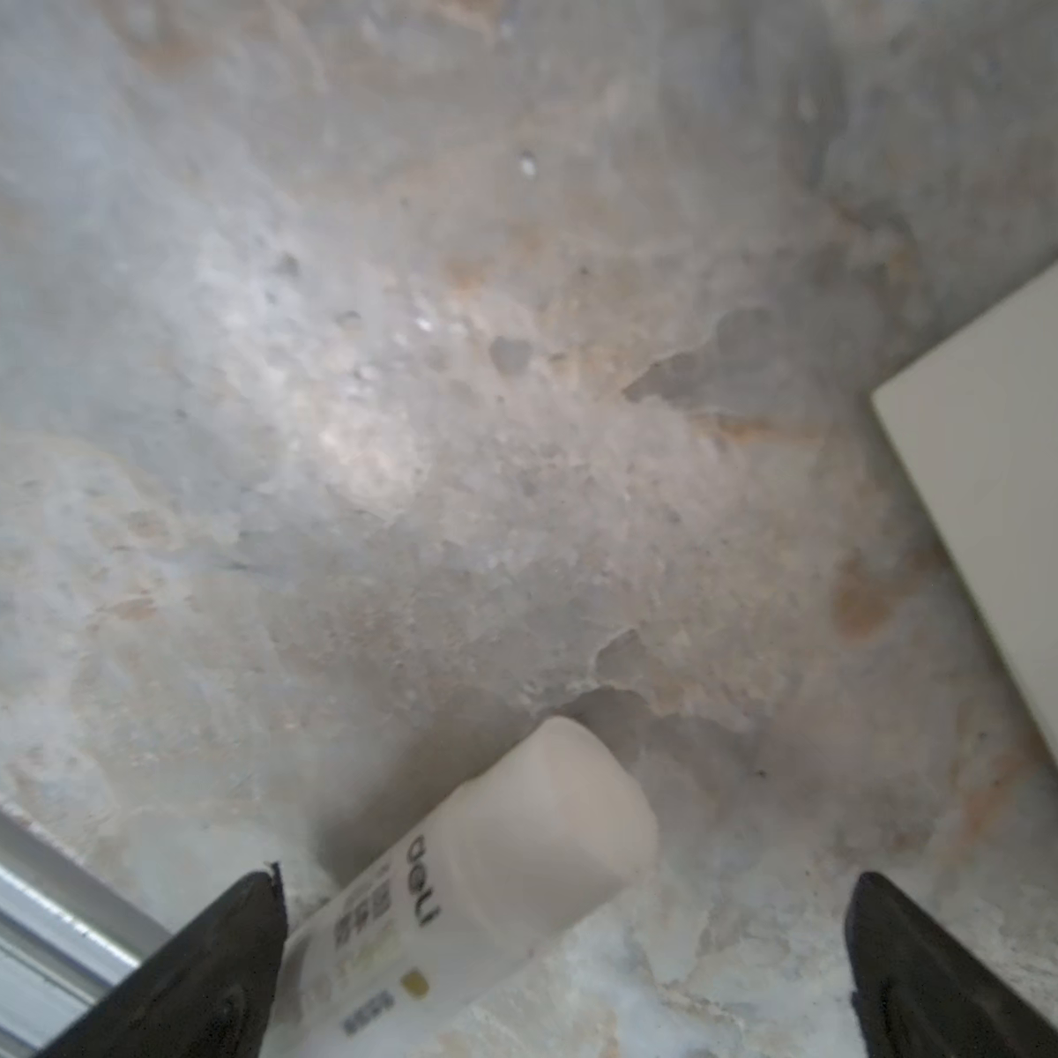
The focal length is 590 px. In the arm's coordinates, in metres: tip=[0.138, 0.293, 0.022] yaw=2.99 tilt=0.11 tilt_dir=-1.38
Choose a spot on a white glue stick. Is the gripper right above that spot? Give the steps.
White glue stick: pixel (370, 964)
Going straight down, the gripper lands at: (544, 851)
Gap right in the picture ≈ -0.023 m
Gap up in the picture ≈ 0.000 m
Picture right, in the arm's axes = (cos(yaw), sin(yaw)) = (cos(2.99), sin(2.99)) = (-0.989, 0.151)
Picture up, in the arm's axes = (-sin(yaw), cos(yaw)) = (-0.151, -0.989)
Move = gap right × picture right + gap up × picture up = -0.023 × (-0.989, 0.151) + 0.000 × (-0.151, -0.989) = (0.023, -0.003) m
Goal = tip + move = (0.138, 0.293) + (0.023, -0.003) = (0.161, 0.290) m
Distance to move = √(0.023² + (-0.003)²) = 0.023 m
Lined up (within 0.02 m)? 0.023 ≥ 0.02, so no
